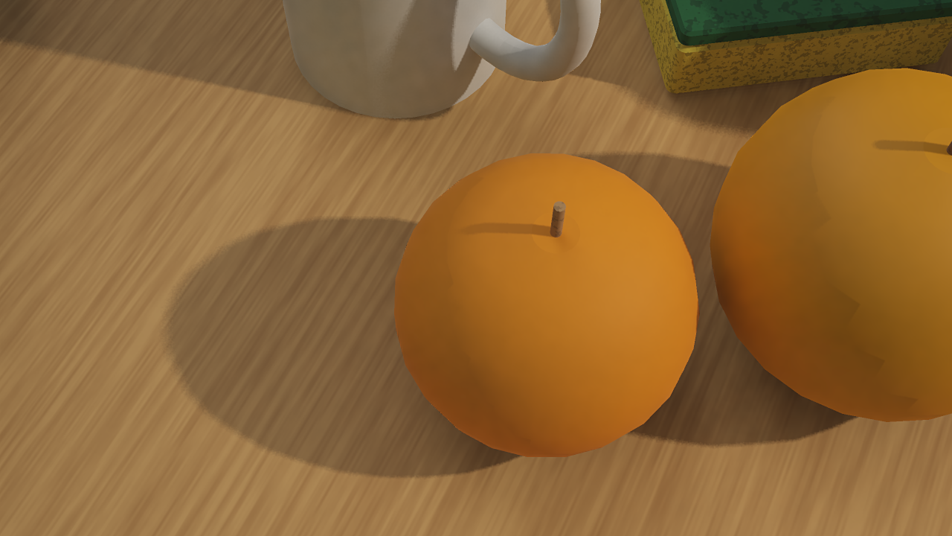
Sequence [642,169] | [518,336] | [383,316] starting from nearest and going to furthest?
[518,336]
[383,316]
[642,169]

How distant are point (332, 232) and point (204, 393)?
5.7 cm

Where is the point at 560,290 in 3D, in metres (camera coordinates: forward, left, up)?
(0.225, -0.017, -0.005)

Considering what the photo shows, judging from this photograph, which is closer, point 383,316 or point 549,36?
point 383,316

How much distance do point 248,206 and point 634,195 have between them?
12.1 cm

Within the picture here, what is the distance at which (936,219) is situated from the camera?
0.728ft

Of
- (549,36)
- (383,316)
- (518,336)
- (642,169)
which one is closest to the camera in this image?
(518,336)

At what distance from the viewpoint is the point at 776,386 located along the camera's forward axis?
0.28 m

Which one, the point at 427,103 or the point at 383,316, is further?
the point at 427,103

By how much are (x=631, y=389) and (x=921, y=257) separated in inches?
2.56

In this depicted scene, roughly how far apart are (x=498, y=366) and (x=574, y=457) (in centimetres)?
5.8

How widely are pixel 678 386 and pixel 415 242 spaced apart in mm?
85

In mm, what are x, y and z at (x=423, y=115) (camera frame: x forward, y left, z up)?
(327, 16, 46)

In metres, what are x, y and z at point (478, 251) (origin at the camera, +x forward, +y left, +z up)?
(0.231, -0.001, 0.003)

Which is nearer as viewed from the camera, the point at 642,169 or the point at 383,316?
the point at 383,316

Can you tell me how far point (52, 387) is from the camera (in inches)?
11.11

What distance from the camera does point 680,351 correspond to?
0.24 m

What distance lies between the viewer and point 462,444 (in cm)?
27.6

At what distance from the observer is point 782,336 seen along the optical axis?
0.24 metres

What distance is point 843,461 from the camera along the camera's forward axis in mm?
275

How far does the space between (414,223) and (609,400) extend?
0.10 meters

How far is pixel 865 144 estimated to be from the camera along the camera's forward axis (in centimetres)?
23.1

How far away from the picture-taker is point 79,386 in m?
0.28
